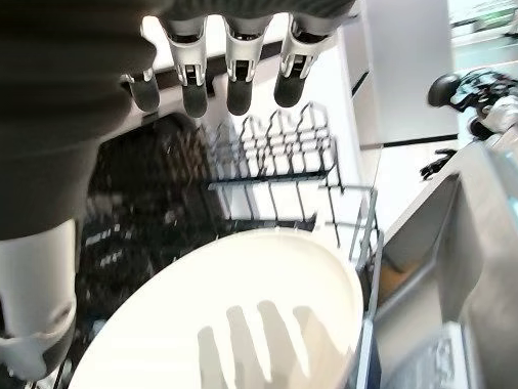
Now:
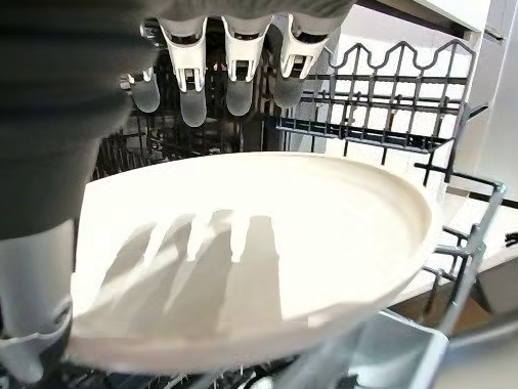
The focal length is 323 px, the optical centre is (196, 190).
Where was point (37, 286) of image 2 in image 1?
on the gripper
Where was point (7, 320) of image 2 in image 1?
on the gripper
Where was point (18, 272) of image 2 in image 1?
on the gripper
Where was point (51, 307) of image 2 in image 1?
on the gripper
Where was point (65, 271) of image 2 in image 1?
on the gripper
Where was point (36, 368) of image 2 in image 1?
on the gripper
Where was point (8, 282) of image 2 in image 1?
on the gripper
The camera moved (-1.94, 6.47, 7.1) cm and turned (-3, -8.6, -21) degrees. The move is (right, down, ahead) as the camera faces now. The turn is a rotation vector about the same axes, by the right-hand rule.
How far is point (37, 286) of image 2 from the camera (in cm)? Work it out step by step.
In image 1: it moves with the camera, so can't triangulate
Depth ≈ 6.7 cm
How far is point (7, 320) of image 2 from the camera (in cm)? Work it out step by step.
In image 1: it moves with the camera, so can't triangulate
Depth ≈ 6.7 cm
